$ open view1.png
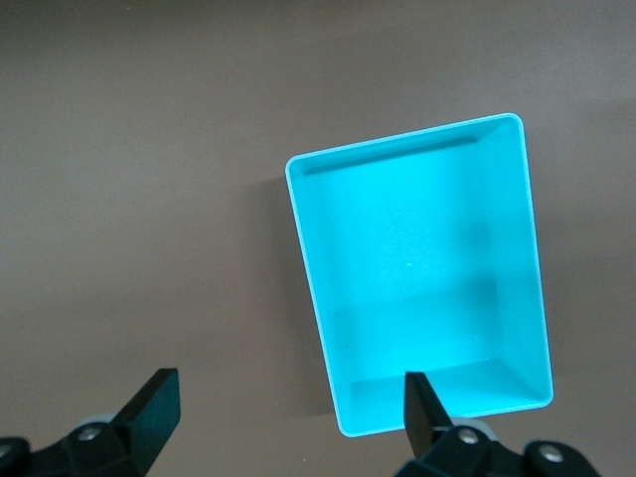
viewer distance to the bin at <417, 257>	0.503 metres
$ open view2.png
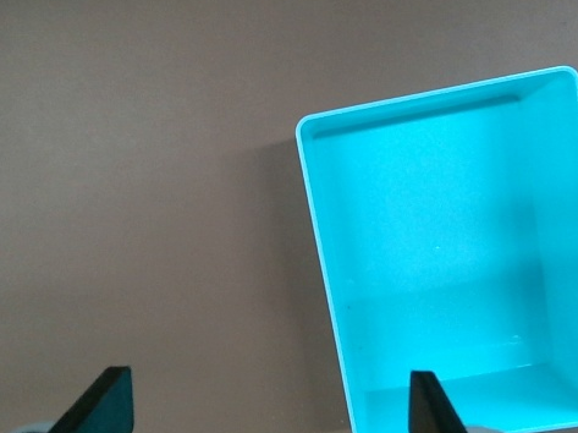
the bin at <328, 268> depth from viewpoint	0.447 metres
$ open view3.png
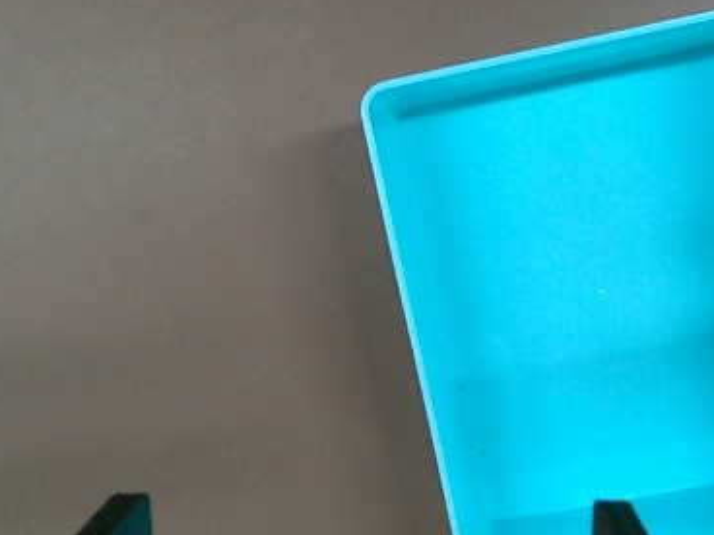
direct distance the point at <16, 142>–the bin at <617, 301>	0.425 metres
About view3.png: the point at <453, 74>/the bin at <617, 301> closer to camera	the point at <453, 74>
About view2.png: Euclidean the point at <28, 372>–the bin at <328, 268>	0.387 metres
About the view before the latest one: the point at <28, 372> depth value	0.566 metres
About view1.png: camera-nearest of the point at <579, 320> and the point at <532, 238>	the point at <532, 238>
